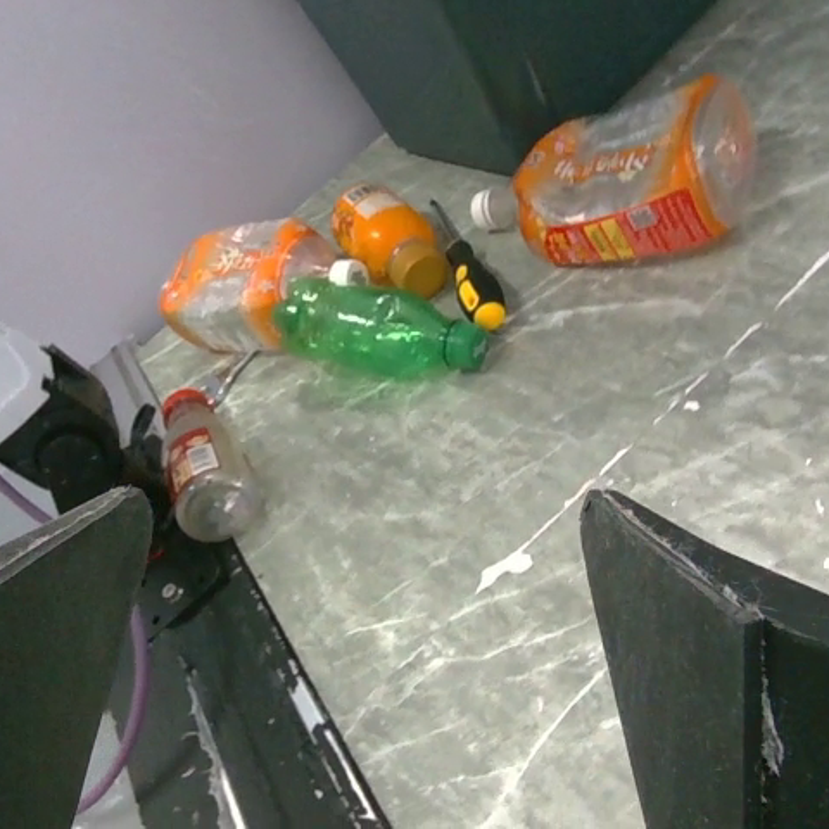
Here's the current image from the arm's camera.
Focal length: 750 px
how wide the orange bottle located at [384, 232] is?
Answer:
5.7 cm.
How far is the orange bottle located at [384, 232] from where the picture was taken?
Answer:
57.2 cm.
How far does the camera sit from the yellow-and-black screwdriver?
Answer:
51.8 cm.
